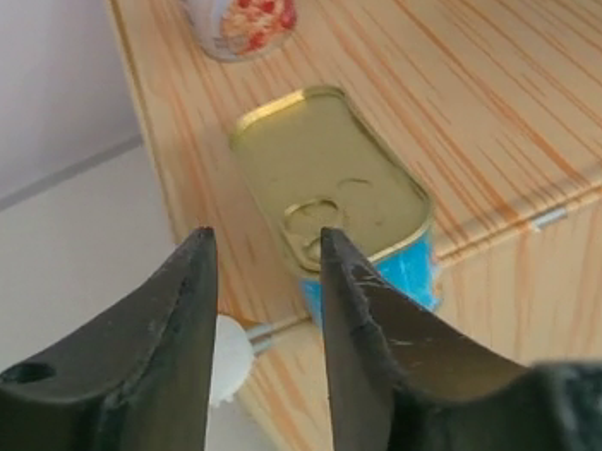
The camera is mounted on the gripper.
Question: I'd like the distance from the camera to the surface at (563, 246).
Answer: It's about 30.3 cm away.

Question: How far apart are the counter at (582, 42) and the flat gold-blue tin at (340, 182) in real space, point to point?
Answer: Roughly 17.0 cm in a straight line.

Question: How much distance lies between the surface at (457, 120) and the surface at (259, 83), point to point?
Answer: ~11.7 cm

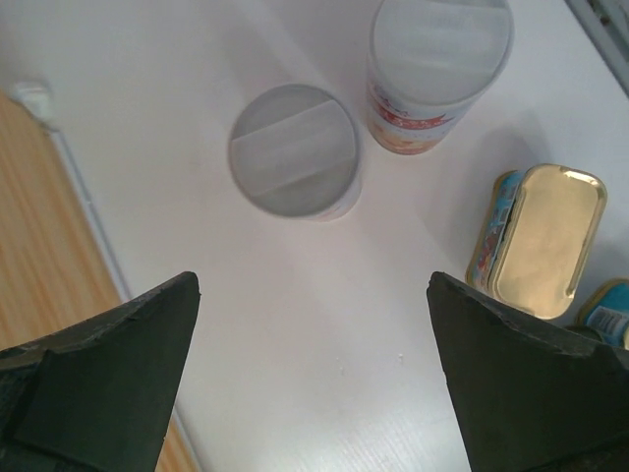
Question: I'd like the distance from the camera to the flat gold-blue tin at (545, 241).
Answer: It's about 23.6 cm away.

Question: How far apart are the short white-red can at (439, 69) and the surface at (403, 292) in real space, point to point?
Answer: Roughly 17.1 cm in a straight line.

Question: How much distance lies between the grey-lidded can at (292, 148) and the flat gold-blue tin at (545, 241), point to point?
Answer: ~16.8 cm

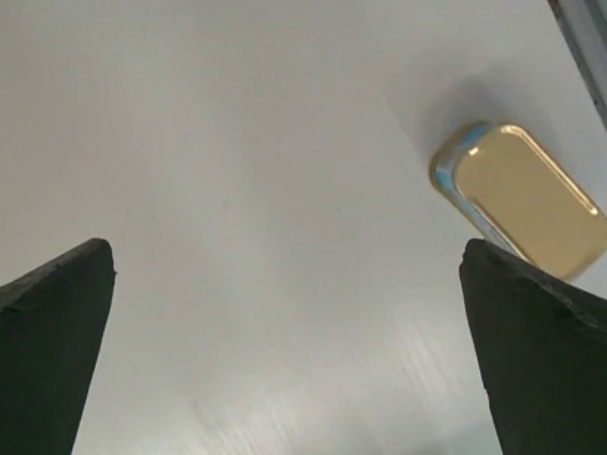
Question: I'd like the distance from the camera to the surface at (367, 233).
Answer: It's about 37.2 cm away.

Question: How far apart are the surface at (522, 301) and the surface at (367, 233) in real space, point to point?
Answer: Roughly 25.9 cm in a straight line.

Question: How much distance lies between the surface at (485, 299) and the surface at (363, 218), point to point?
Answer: ~23.9 cm

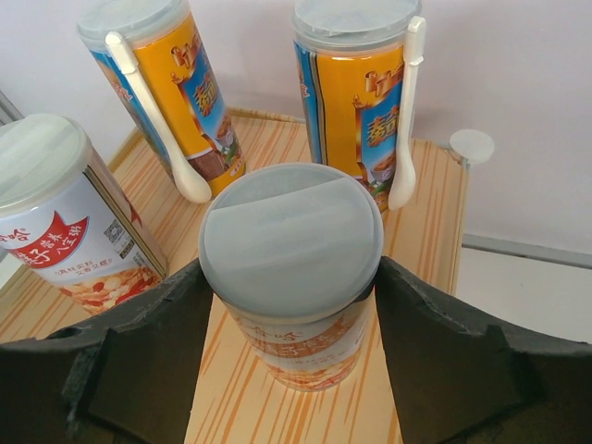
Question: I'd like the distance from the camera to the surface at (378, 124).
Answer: It's about 20.1 cm away.

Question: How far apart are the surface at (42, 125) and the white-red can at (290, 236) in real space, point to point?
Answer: Roughly 14.7 cm in a straight line.

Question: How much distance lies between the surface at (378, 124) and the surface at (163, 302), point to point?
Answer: ~15.3 cm

